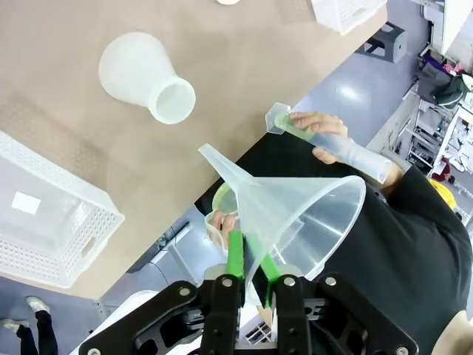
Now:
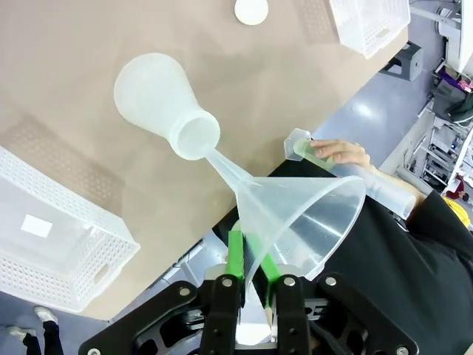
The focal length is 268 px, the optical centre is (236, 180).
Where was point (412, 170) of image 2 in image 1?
[397, 152]
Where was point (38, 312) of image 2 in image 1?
[30, 302]
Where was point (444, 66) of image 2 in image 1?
[429, 50]
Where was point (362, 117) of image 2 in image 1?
[345, 99]
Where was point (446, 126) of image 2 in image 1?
[431, 108]
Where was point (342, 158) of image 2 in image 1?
[320, 128]
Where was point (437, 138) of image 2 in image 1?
[422, 121]
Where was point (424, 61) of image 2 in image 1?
[408, 44]
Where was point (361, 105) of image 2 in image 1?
[344, 87]
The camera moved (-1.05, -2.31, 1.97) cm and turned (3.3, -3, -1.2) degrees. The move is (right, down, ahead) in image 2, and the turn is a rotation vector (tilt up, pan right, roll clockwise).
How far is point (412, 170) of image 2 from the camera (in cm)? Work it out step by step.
Match in image 1: (397, 152)
Lens distortion: too large to triangulate
Depth by eye ~ 453.9 cm
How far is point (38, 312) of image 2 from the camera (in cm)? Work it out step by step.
Match in image 1: (30, 302)
Lens distortion: too large to triangulate
Depth by eye ~ 147.7 cm
